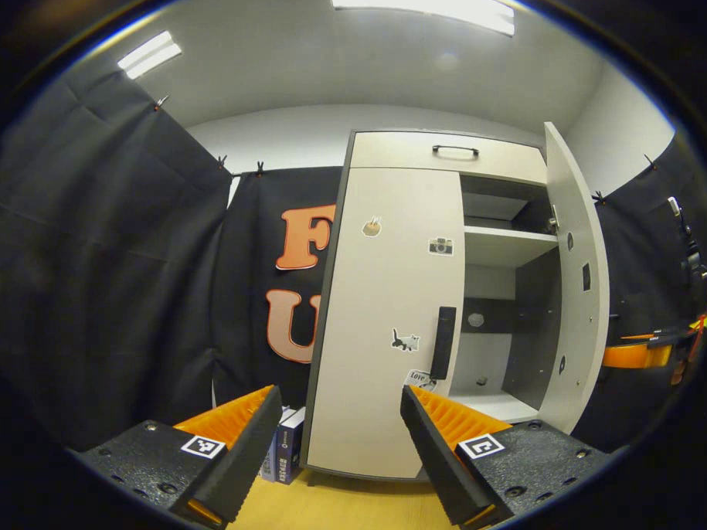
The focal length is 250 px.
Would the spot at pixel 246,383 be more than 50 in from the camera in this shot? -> no
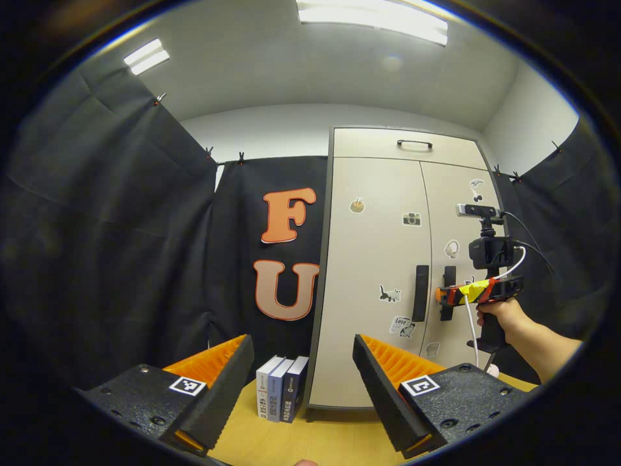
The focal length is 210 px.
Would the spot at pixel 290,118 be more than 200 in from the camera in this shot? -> no
